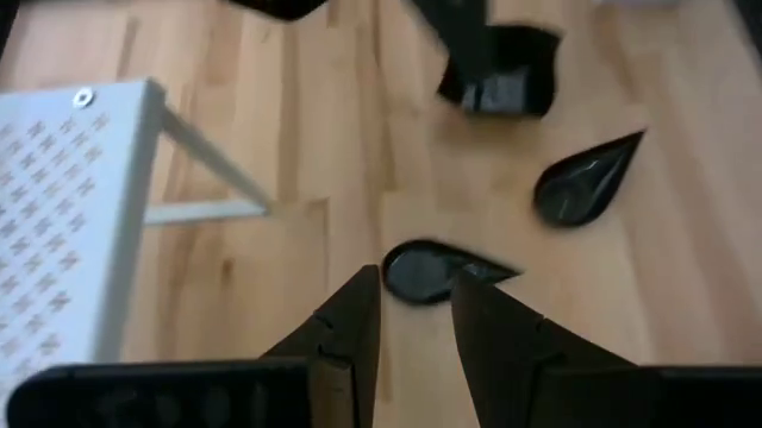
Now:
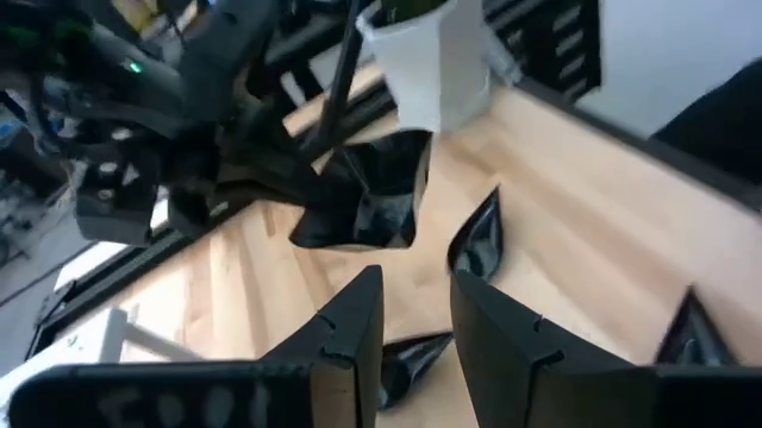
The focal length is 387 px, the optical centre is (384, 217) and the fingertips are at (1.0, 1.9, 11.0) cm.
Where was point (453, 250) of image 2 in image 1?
[546, 175]
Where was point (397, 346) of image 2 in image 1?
[452, 249]
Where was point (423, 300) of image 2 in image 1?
[492, 210]
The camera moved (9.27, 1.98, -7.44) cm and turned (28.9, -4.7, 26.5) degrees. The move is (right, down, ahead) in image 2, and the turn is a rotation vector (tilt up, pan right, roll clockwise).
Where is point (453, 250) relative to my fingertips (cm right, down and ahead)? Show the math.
Same point in image 1: (546, 175)
Lens distortion: small
Without the rotation = (546, 175) rotated by (-28.9, 4.7, -26.5) degrees = (597, 289)
Disparity in x = 597 - 453 = 144 px
Pixels from centre = 597 - 384 = 213 px
Depth = (focal length * move right - pixels from centre * move ahead) / disparity = (387 * 9.27 - 213 * (-7.44)) / 144 = (3587.49 - (-1584.72)) / 144 = 5172.21 / 144 = 35.9 cm
Right of the camera = (x - centre x) * depth / focal length = (453 - 384) * 35.9 / 387 = 6.4 cm
Down from the camera = (y - centre y) * depth / focal length = (250 - 217) * 35.9 / 387 = 3.1 cm
From the fingertips = (right, down, depth) - fingertips = (6.4, 3.1, 35.9) - (1.0, 1.9, 11.0) = (5.4, 1.2, 24.9) cm
Between the fingers? no
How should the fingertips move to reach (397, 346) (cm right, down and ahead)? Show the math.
Same point in image 1: (452, 249)
Lens distortion: small
Without the rotation = (452, 249) rotated by (-28.9, 4.7, -26.5) degrees = (558, 416)
Disparity in x = 558 - 397 = 161 px
Pixels from centre = 558 - 384 = 174 px
Depth = (focal length * move right - pixels from centre * move ahead) / disparity = (387 * 9.27 - 174 * (-7.44)) / 161 = (3587.49 - (-1294.56)) / 161 = 4882.05 / 161 = 30.3 cm
Right of the camera = (x - centre x) * depth / focal length = (397 - 384) * 30.3 / 387 = 1.0 cm
Down from the camera = (y - centre y) * depth / focal length = (346 - 217) * 30.3 / 387 = 10.1 cm
From the fingertips = (right, down, depth) - fingertips = (1.0, 10.1, 30.3) - (1.0, 1.9, 11.0) = (0.0, 8.2, 19.3) cm
Between the fingers? no
